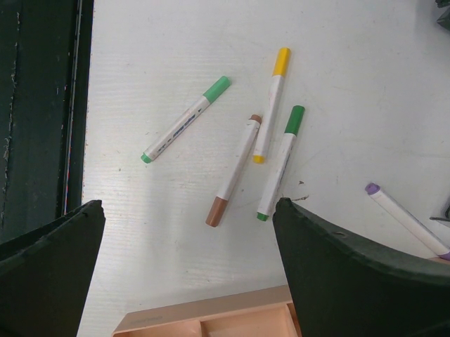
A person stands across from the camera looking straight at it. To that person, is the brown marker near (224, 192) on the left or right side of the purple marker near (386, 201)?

right

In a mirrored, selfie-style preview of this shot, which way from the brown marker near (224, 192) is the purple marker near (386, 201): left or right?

left

